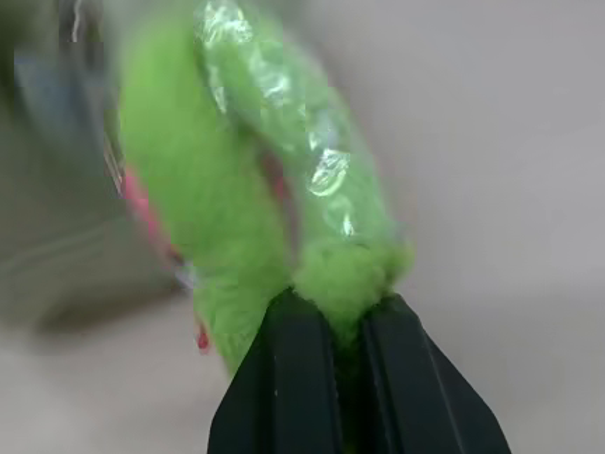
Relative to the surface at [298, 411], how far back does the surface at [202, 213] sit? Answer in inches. 1.5
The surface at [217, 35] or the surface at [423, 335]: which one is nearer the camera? surface at [423, 335]
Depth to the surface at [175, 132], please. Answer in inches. 3.9
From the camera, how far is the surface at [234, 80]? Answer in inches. 3.9
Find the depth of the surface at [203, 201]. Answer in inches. 3.9
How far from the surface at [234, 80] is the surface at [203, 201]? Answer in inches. 0.9
